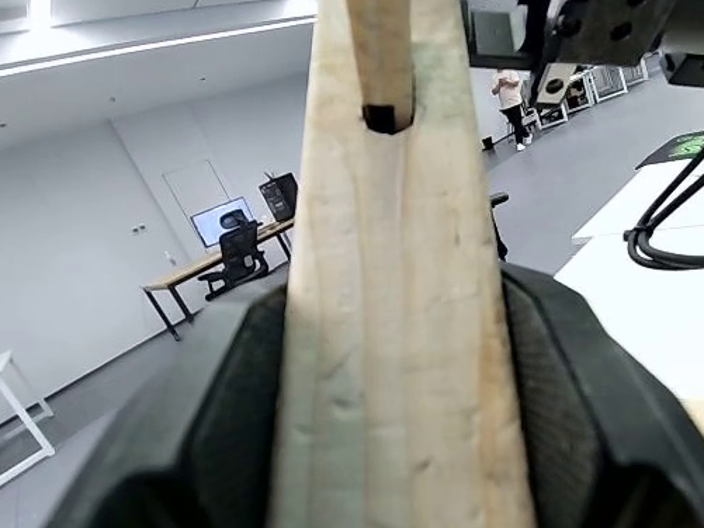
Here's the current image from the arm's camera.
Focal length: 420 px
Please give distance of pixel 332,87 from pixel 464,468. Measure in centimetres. 7.9
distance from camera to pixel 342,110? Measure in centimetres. 9.1
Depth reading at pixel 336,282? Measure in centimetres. 7.8
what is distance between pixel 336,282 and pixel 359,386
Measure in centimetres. 1.9
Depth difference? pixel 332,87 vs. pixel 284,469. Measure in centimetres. 2.6
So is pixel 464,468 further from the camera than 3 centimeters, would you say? Yes
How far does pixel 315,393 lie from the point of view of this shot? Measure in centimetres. 7.1
